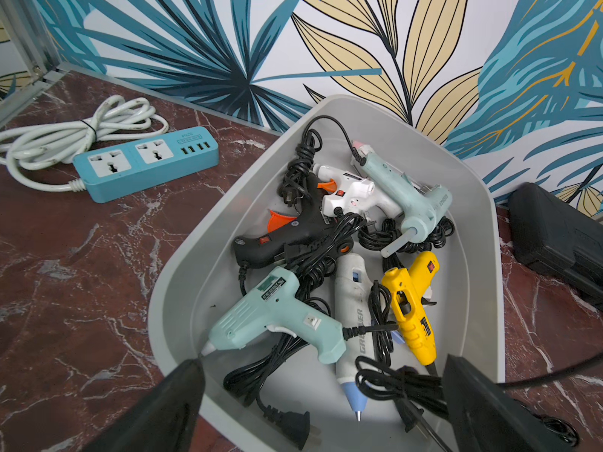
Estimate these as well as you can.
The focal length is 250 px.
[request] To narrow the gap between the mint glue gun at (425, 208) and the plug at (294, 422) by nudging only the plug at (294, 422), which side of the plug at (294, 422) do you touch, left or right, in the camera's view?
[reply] left
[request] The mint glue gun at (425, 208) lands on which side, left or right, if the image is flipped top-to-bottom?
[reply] right
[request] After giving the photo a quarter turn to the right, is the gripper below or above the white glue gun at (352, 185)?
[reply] above
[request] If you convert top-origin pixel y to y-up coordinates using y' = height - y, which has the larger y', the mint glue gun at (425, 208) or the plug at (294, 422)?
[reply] the mint glue gun
